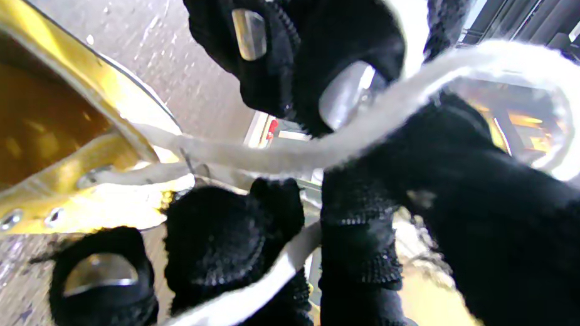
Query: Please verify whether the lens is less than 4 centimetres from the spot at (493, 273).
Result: nope
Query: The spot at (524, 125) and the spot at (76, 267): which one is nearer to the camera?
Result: spot at (76, 267)
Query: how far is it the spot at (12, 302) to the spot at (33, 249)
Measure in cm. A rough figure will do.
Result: 3
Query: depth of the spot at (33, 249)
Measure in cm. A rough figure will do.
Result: 16
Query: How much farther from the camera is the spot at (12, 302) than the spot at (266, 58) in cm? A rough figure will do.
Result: 5
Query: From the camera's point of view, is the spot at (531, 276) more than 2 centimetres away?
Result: yep
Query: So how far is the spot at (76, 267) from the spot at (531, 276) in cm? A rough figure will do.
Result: 8
